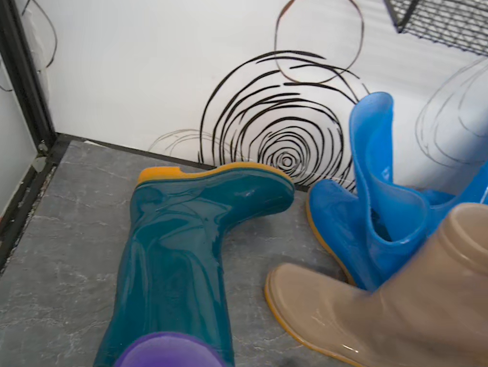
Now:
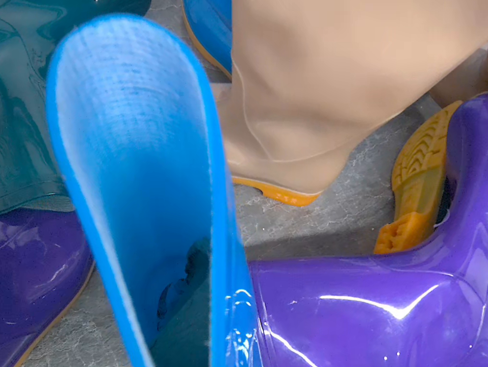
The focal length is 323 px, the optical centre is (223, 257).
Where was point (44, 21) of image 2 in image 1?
[218, 214]
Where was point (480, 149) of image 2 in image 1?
out of view
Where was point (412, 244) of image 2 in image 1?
out of view
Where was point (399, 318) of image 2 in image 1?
out of view
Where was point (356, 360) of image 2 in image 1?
out of view
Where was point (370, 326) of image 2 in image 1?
out of view
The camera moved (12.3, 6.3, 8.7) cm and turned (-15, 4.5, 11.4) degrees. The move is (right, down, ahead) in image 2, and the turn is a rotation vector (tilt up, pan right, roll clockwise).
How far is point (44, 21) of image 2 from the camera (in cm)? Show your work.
Match in image 1: (218, 214)
Lens distortion: small, but non-square pixels can throw off triangulation
Depth by eye ≈ 32.8 cm
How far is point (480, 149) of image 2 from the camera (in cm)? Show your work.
Match in image 1: out of view, so can't triangulate
Depth by eye ≈ 28.2 cm
